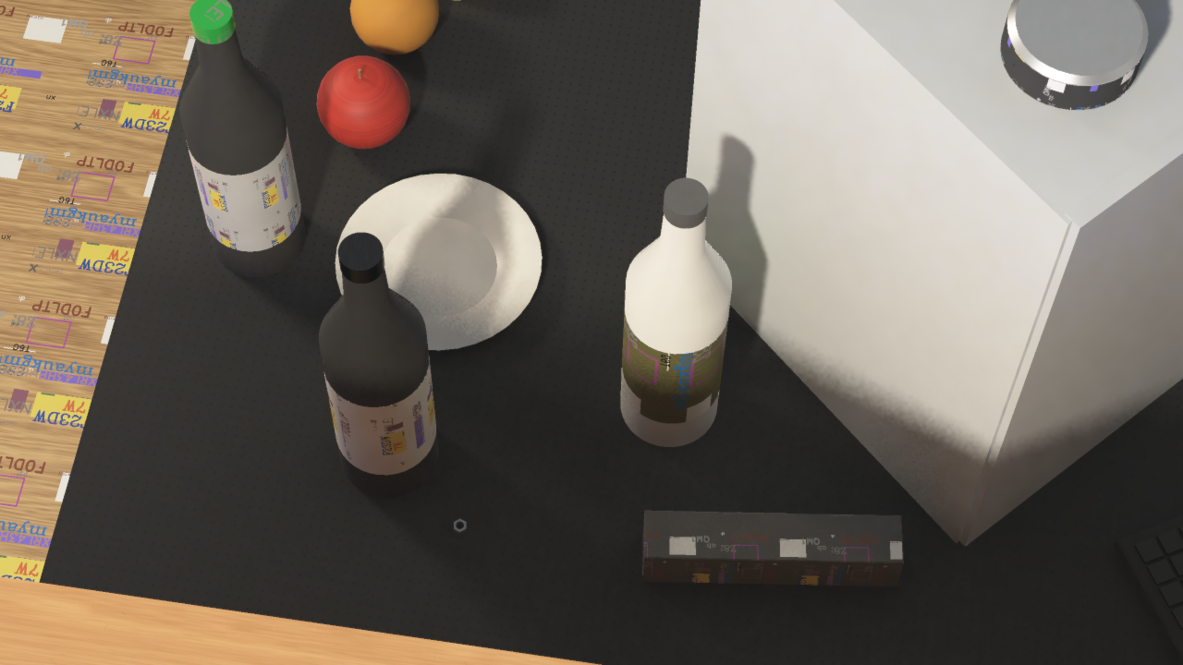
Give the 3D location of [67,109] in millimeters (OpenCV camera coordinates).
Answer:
(-617, -263, 2797)

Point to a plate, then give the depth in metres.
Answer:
[453, 254], 1.918 metres

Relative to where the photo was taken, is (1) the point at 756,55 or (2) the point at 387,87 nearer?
(1) the point at 756,55

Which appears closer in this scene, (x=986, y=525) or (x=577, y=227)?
(x=986, y=525)

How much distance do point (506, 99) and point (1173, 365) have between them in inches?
23.26

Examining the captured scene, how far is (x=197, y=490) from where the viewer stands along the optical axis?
181.7 centimetres

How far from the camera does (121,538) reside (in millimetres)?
1797

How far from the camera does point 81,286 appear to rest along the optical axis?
105.47 inches

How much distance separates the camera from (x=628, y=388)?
5.899 ft

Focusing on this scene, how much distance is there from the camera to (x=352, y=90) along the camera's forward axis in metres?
1.92

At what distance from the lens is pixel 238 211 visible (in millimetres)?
1825

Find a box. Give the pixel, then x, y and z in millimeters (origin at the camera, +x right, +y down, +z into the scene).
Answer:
(772, 548), at (133, 159, 1750)

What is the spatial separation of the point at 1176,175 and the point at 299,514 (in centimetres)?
71.9

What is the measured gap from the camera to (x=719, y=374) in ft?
5.85

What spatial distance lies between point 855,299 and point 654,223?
0.28 m

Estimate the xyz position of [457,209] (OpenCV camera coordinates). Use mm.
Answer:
(-110, -101, 1935)

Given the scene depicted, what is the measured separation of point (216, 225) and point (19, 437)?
823 mm

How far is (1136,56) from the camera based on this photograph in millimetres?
1422
